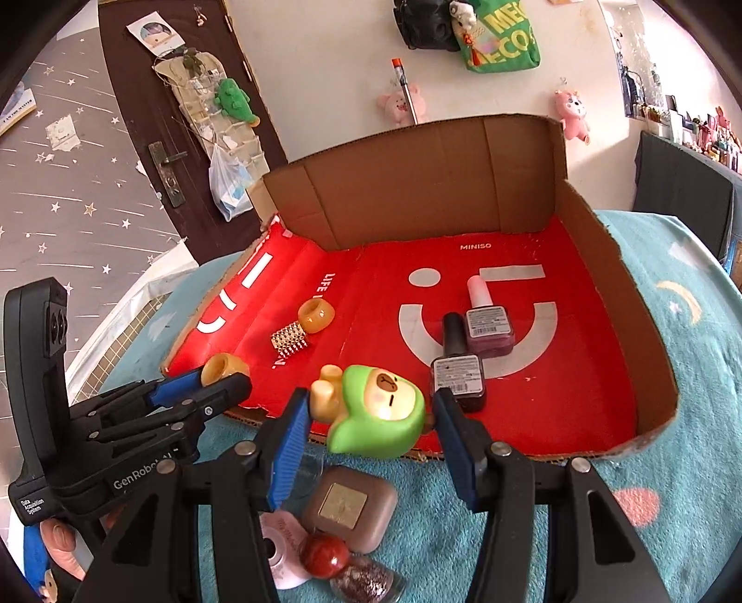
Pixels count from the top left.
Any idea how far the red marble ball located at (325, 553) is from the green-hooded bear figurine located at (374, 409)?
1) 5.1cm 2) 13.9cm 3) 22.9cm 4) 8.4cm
4)
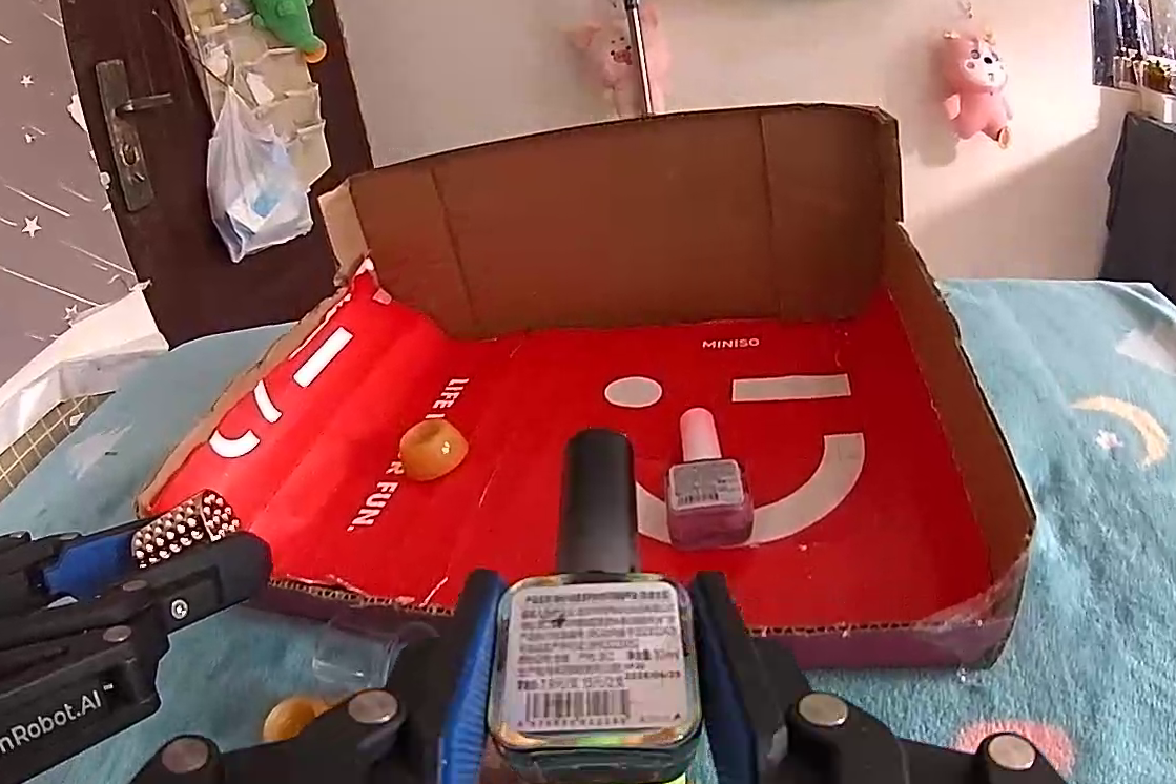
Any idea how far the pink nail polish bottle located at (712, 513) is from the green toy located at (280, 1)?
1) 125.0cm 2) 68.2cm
1)
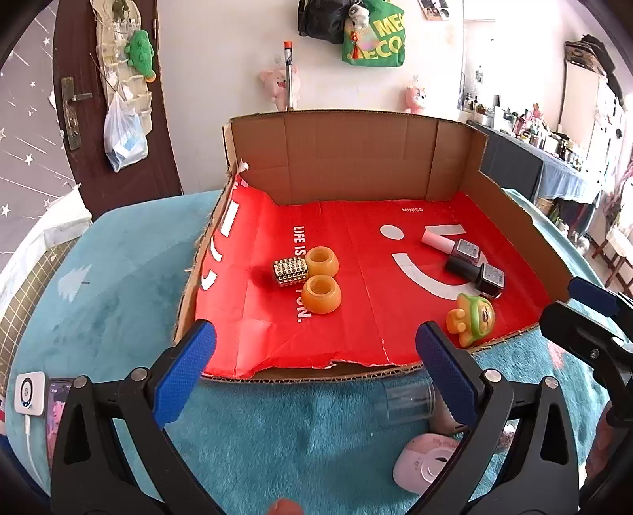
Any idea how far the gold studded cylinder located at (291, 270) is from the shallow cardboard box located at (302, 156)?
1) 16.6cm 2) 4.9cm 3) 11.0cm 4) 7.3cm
1)
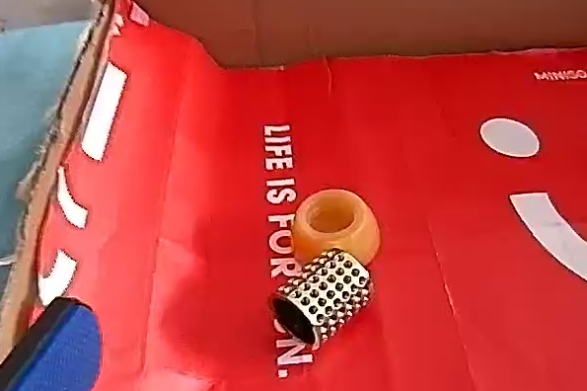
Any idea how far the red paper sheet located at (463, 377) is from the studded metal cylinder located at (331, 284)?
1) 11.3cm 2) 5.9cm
2)
